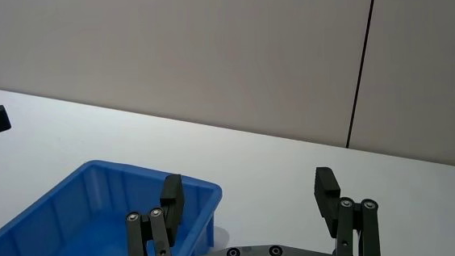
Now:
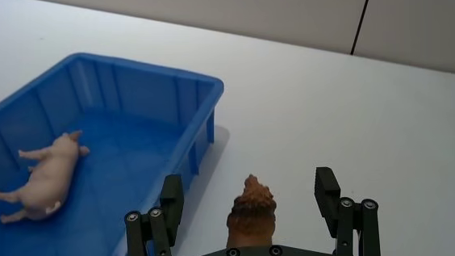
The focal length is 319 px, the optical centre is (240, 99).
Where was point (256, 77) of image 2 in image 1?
[255, 174]
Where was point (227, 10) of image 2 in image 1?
[228, 108]
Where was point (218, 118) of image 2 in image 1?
[219, 218]
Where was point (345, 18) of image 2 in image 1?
[337, 115]
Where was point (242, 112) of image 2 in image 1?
[242, 211]
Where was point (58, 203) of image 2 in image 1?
out of view
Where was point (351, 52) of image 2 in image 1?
[346, 145]
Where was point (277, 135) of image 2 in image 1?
[275, 235]
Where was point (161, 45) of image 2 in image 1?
[168, 143]
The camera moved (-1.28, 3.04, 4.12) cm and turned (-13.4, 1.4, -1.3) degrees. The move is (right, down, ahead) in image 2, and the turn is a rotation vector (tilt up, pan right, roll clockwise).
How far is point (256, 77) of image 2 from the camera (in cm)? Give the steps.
In image 1: (255, 174)
Lens distortion: small
Without the rotation = (255, 174) rotated by (13.4, -1.4, 1.3) degrees = (246, 98)
Disparity in y = 98 - 77 = 21 px
Pixels from centre = 98 - 99 = -1 px
Depth = (focal length × move down - pixels from centre × move ahead) / disparity = (319 × 3.04 - (-1) × 4.12) / 21 = (969.76 - (-4.12)) / 21 = 973.88 / 21 = 46.4 cm
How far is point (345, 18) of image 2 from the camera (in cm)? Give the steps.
In image 1: (337, 115)
Lens distortion: small
Without the rotation = (337, 115) rotated by (13.4, -1.4, 1.3) degrees = (330, 42)
Disparity in y = 42 - 18 = 24 px
Pixels from centre = 42 - 99 = -57 px
Depth = (focal length × move down - pixels from centre × move ahead) / disparity = (319 × 3.04 - (-57) × 4.12) / 24 = (969.76 - (-234.84)) / 24 = 1204.6 / 24 = 50.2 cm
